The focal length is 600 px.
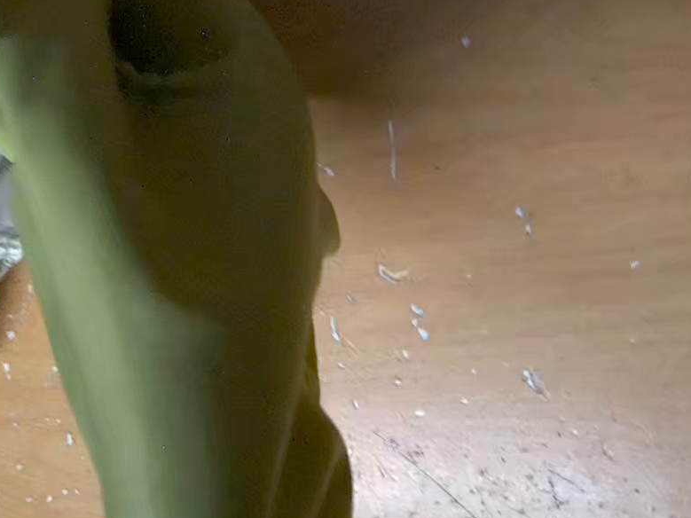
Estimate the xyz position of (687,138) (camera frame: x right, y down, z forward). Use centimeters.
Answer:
(12.0, -4.3, 26.0)

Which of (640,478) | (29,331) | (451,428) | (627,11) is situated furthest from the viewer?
(29,331)

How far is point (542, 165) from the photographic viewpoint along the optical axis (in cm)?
27.5

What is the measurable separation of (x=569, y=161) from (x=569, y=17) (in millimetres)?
54

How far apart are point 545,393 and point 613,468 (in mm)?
35

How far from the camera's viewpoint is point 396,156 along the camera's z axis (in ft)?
0.96

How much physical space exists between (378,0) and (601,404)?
189mm

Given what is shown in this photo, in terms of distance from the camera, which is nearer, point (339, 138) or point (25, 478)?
point (339, 138)

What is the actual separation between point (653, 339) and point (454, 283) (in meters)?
0.07

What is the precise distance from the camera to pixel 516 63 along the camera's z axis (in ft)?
0.90

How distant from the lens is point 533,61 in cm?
27.1

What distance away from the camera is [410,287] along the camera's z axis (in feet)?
0.98

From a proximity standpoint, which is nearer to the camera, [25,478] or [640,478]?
[640,478]

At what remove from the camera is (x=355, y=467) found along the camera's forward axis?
320 mm

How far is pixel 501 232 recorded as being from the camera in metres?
0.28

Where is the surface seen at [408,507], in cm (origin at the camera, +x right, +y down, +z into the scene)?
(2.6, 11.3, 31.4)

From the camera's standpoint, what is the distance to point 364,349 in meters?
0.31
